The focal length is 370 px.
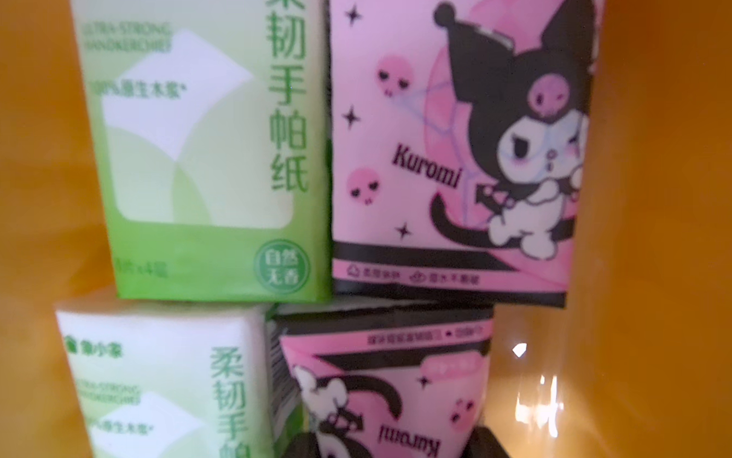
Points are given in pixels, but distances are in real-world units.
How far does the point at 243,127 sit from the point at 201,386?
0.058 metres

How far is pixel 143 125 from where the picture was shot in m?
0.081

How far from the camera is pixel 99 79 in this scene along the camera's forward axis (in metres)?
0.081

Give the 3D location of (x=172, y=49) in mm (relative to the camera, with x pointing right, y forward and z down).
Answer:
(-39, 78, -33)

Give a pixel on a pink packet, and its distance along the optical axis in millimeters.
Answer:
[388, 374], 74 millimeters

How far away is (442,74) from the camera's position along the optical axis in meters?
0.070

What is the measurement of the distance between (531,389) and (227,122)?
0.110 meters

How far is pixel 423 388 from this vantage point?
7.3 cm

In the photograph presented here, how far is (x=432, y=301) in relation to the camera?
77 mm

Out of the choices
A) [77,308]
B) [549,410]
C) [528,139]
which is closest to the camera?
[528,139]

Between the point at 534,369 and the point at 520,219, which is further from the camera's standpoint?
the point at 534,369

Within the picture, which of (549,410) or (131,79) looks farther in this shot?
(549,410)

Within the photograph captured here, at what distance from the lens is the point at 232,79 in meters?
0.078

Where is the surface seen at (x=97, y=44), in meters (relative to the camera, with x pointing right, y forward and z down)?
(-0.054, 0.079, -0.035)

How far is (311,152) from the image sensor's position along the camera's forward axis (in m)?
0.080

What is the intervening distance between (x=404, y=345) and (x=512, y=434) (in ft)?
0.231

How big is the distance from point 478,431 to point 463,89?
0.238ft

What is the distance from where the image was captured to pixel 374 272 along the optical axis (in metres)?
0.078
